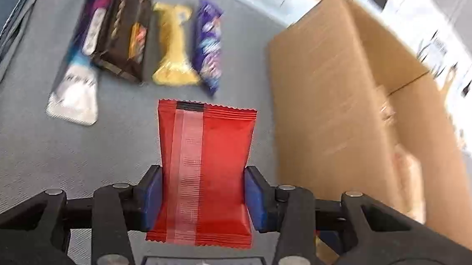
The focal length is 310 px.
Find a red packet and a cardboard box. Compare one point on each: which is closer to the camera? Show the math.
Red packet: at (205, 140), depth ≈ 15.5 cm
Cardboard box: at (330, 62), depth ≈ 29.9 cm
Depths: 15.5 < 29.9
Closer: red packet
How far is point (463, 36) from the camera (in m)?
0.681
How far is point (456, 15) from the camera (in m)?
0.631
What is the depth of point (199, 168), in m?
0.149
